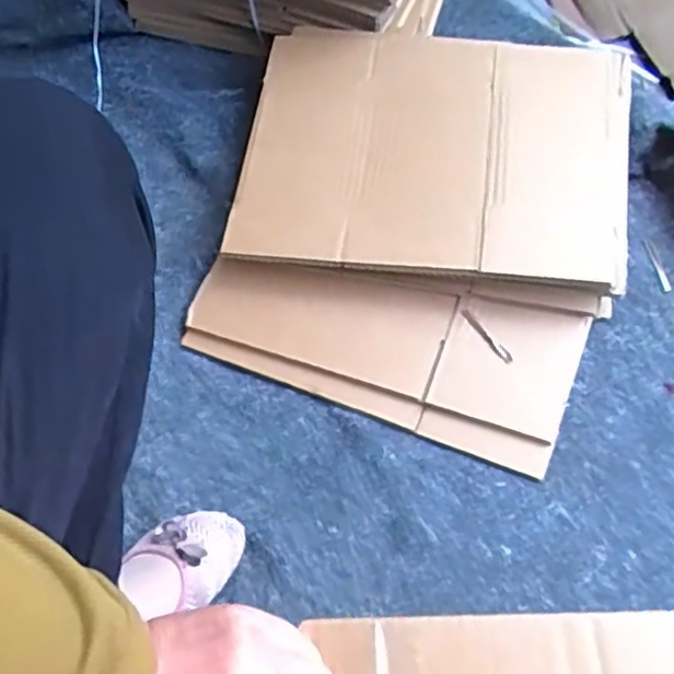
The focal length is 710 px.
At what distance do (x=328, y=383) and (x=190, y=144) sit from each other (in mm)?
362

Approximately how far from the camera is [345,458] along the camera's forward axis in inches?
26.72

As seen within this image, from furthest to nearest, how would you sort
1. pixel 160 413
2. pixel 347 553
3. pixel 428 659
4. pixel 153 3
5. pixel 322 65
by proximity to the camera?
pixel 153 3, pixel 322 65, pixel 160 413, pixel 347 553, pixel 428 659

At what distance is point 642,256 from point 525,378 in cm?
20.2

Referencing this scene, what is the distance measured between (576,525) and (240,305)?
1.267ft

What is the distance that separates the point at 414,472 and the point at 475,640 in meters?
0.28

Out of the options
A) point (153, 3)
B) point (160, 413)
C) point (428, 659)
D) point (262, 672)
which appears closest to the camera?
point (262, 672)

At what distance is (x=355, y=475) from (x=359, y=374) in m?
0.10

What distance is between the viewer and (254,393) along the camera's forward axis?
0.71 m

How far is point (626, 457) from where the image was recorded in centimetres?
65.9

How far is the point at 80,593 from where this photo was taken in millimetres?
316

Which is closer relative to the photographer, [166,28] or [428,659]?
[428,659]

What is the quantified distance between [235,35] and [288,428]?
0.53 meters

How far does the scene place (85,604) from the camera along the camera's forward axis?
315mm

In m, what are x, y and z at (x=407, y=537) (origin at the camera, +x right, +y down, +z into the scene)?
(0.063, 0.179, 0.634)

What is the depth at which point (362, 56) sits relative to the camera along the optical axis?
80.0 cm

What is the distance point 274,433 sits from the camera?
0.70 meters

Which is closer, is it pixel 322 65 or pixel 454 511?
pixel 454 511

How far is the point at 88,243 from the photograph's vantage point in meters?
0.38

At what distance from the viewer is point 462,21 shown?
0.91 meters

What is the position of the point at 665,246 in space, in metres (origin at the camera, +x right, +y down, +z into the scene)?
(0.352, -0.097, 0.761)

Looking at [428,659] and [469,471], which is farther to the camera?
[469,471]

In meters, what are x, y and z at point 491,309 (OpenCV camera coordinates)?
(0.155, -0.028, 0.715)
